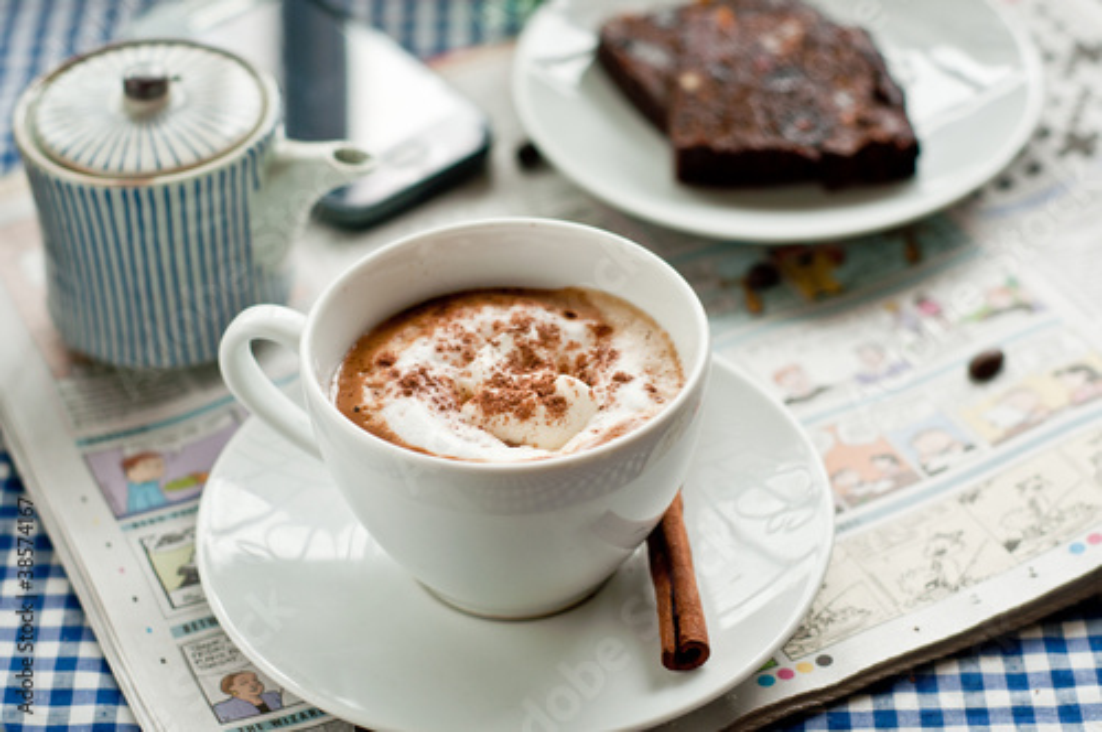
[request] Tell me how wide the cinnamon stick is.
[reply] ~1.0cm
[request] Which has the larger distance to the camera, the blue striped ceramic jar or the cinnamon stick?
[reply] The blue striped ceramic jar
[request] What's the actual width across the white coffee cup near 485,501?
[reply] ~10.3cm
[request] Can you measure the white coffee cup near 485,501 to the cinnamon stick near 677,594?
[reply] ~5.9cm
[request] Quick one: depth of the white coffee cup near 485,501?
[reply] ~39.0cm
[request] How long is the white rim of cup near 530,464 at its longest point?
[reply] ~9.2cm
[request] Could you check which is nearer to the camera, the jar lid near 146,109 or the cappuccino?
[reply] The cappuccino
